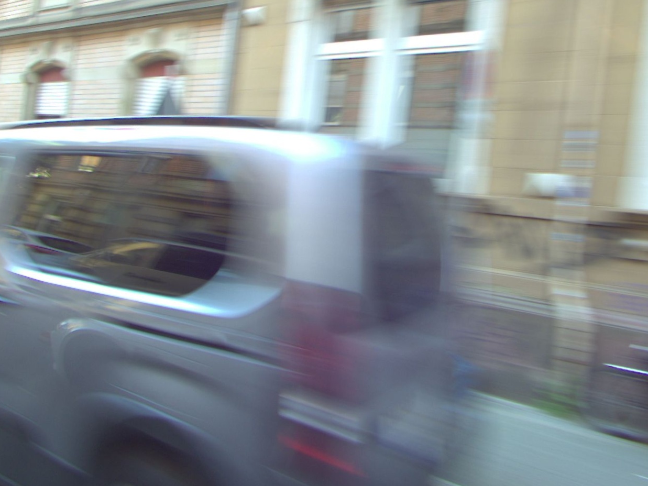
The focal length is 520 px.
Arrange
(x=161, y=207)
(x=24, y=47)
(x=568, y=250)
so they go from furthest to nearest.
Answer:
1. (x=24, y=47)
2. (x=568, y=250)
3. (x=161, y=207)

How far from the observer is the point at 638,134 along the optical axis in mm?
4362

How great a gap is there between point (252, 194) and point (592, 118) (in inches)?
160

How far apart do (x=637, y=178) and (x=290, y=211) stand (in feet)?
13.2

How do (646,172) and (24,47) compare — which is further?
(24,47)

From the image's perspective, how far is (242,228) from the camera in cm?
166

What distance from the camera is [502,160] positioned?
4810 millimetres

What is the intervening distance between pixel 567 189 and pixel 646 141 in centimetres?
72

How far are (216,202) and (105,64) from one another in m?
7.86

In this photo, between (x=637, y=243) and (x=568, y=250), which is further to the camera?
(x=568, y=250)

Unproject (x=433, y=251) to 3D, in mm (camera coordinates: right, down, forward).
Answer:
(453, 32, 2125)

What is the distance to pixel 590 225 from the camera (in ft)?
14.8

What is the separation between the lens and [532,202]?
466 centimetres

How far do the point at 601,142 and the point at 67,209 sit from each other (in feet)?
14.0

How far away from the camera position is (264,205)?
57.7 inches

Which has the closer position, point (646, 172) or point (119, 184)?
point (119, 184)

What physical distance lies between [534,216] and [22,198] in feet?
13.0

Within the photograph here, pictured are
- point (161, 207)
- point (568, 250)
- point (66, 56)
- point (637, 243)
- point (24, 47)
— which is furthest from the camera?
point (24, 47)

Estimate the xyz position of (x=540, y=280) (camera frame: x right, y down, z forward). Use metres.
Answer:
(1.94, 0.33, 4.56)

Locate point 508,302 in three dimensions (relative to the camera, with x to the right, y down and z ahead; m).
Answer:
(1.67, 0.52, 4.64)

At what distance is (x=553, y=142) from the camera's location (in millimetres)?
4575

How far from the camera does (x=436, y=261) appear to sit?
7.02 ft

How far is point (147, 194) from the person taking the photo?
1.85 meters
